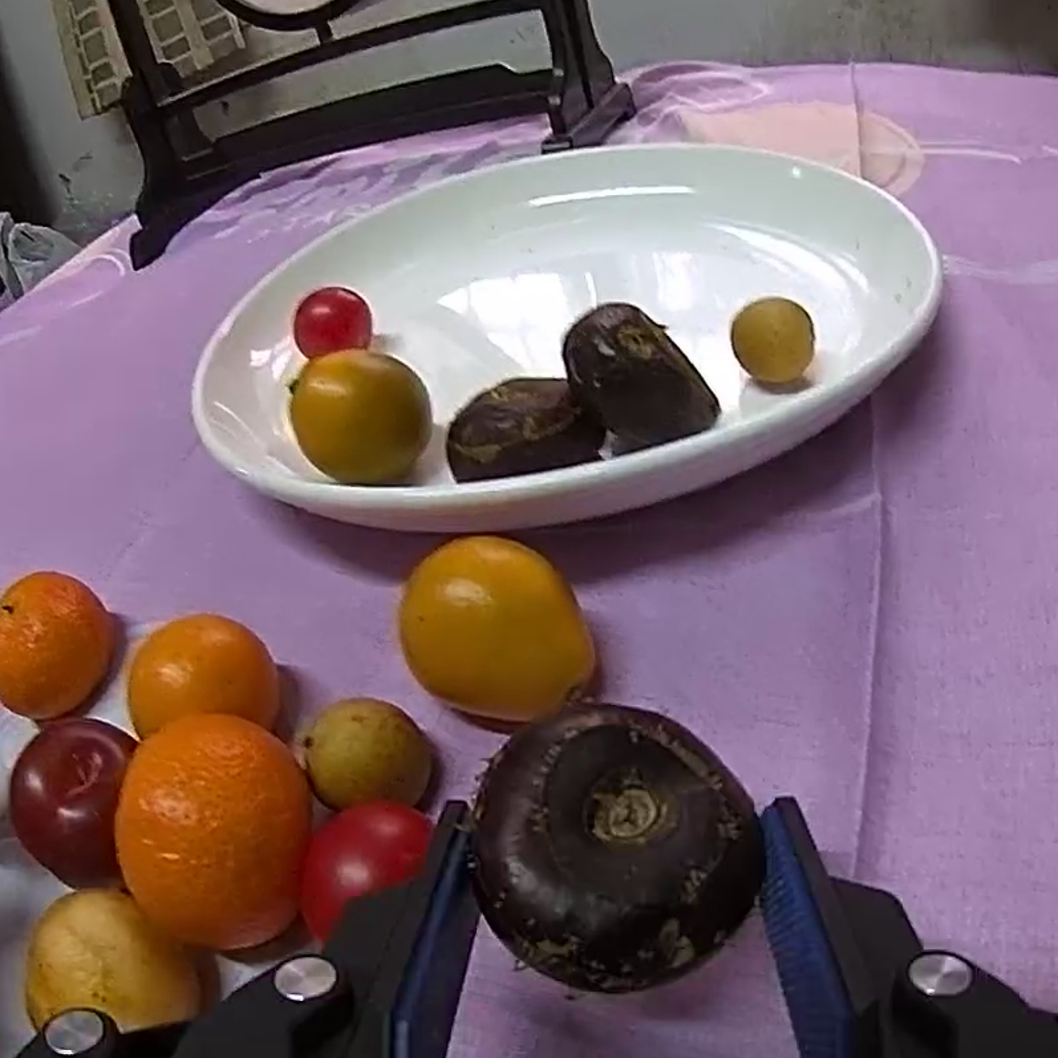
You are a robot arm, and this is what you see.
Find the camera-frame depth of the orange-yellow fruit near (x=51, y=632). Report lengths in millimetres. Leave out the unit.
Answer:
186
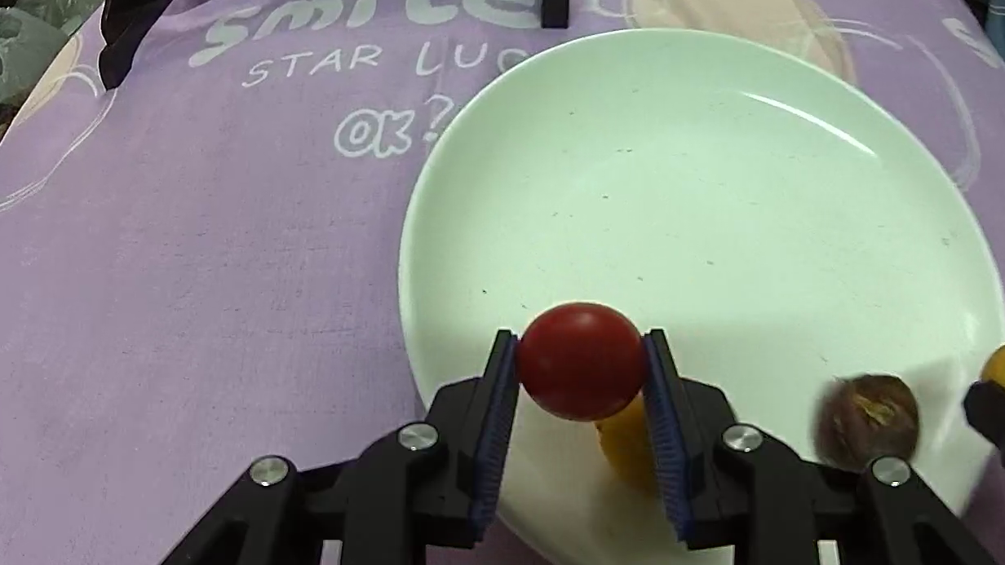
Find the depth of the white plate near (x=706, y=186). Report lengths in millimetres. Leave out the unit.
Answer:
221
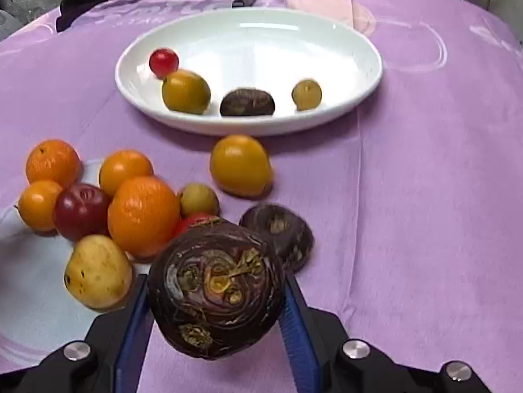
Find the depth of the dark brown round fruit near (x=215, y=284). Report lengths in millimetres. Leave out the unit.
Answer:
102
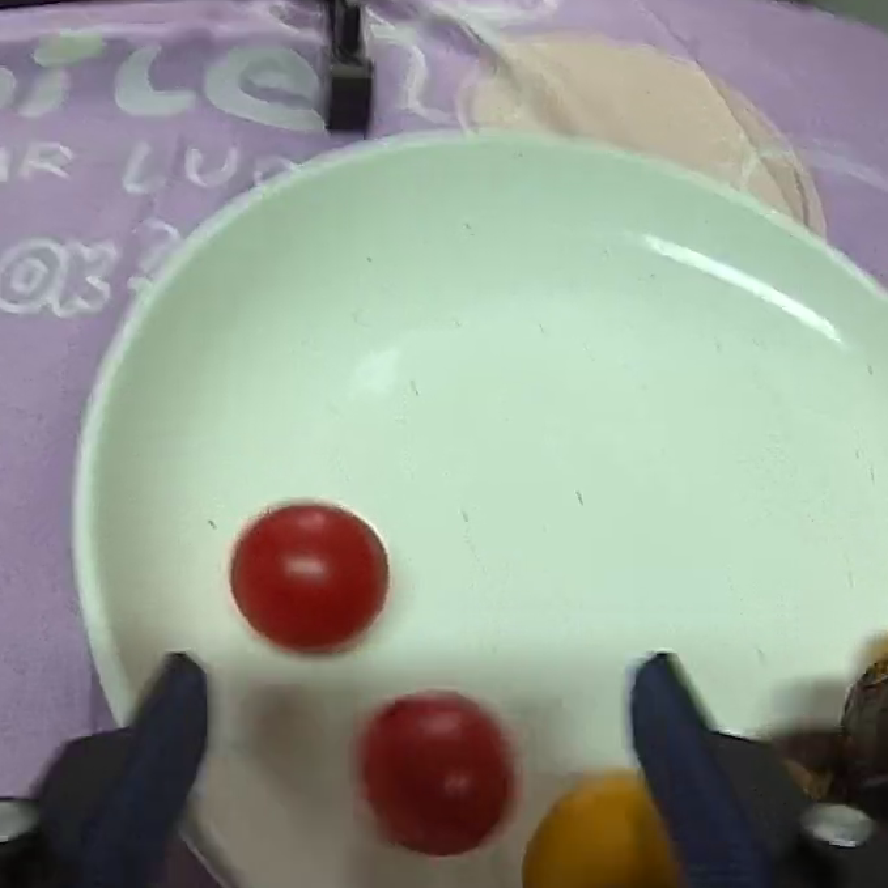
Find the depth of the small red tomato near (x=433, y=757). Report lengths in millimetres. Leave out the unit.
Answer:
132
